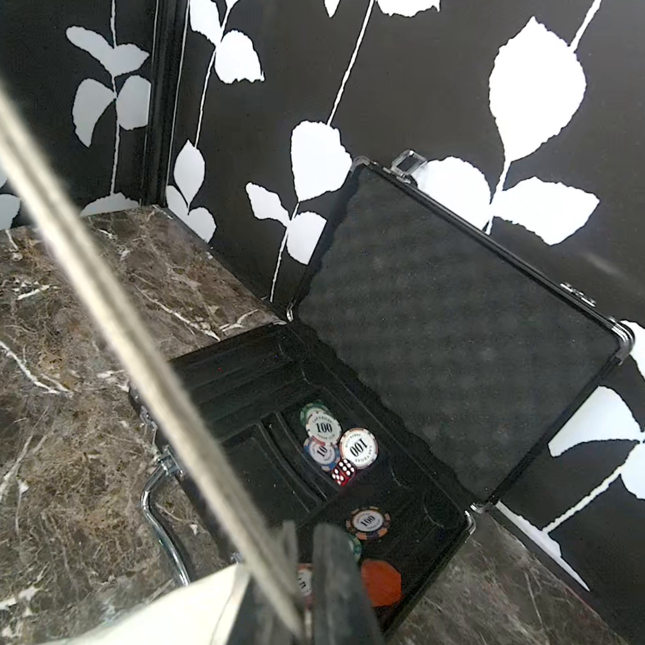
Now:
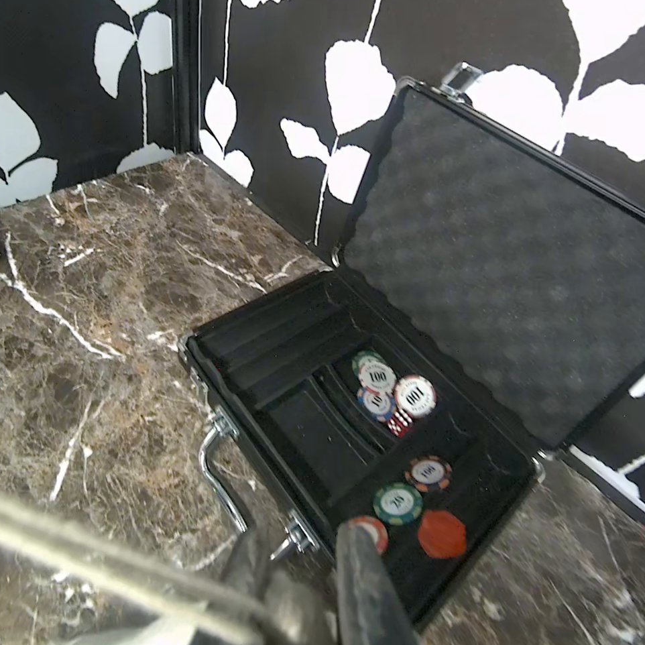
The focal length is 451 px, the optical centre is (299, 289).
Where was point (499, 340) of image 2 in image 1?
[436, 397]
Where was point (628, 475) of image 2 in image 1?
[551, 534]
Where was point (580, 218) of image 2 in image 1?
[505, 288]
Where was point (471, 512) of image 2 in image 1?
[407, 562]
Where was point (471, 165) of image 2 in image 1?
[415, 236]
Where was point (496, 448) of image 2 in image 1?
[432, 501]
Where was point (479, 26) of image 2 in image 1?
[423, 122]
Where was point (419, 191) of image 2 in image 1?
[369, 256]
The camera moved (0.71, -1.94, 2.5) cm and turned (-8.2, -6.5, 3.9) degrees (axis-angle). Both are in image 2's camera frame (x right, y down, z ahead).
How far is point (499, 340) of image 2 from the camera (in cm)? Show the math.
Same point in image 1: (436, 397)
Lens distortion: small, but non-square pixels can throw off triangulation
Depth ≈ 42.0 cm
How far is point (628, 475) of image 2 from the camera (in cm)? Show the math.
Same point in image 1: (551, 534)
Lens distortion: small, but non-square pixels can throw off triangulation
Depth ≈ 45.8 cm
